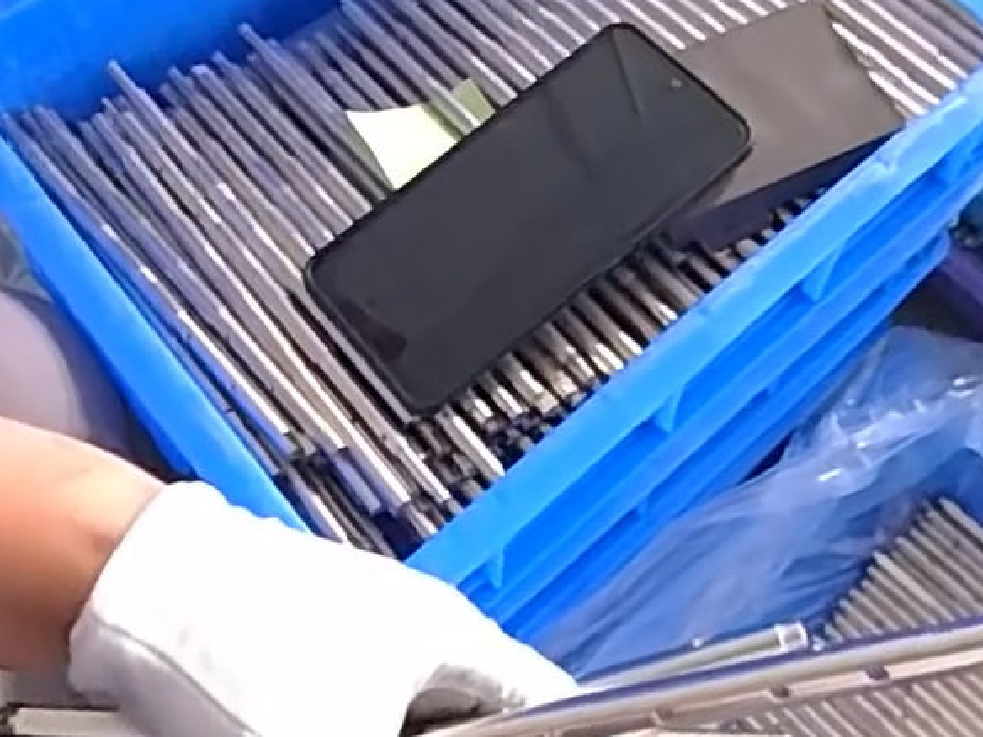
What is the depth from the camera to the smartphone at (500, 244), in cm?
41.0
